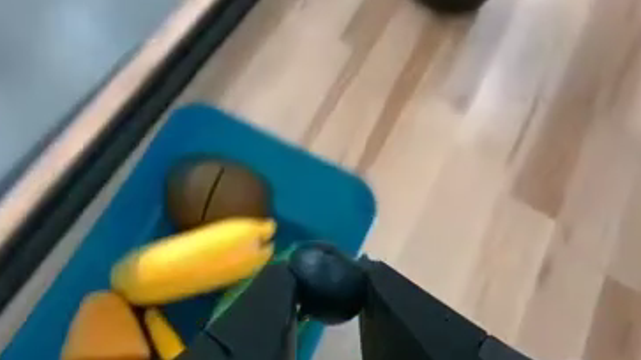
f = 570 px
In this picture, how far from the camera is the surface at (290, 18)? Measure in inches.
17.9 in
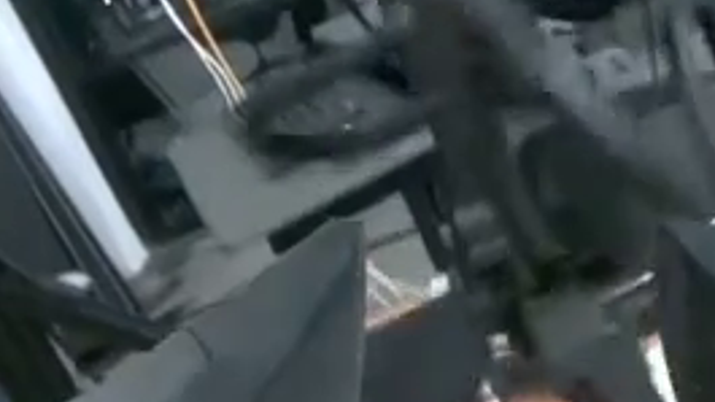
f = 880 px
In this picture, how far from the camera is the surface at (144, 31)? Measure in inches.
145.0 in
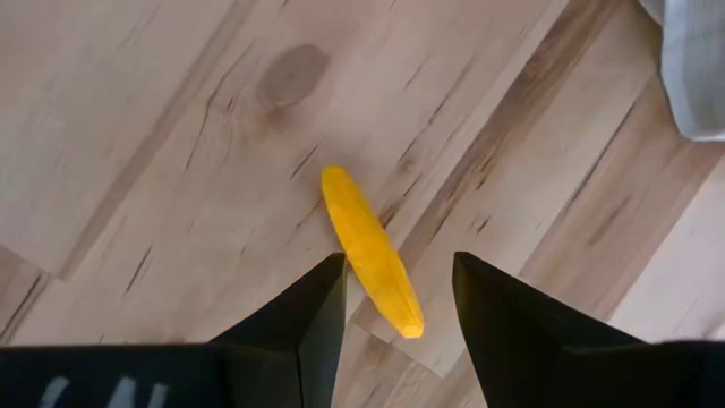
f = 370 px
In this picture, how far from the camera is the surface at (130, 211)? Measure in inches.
4.9 in
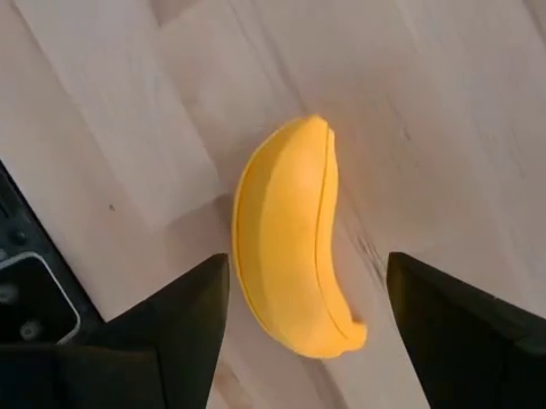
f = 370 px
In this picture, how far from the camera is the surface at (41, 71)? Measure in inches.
6.2 in
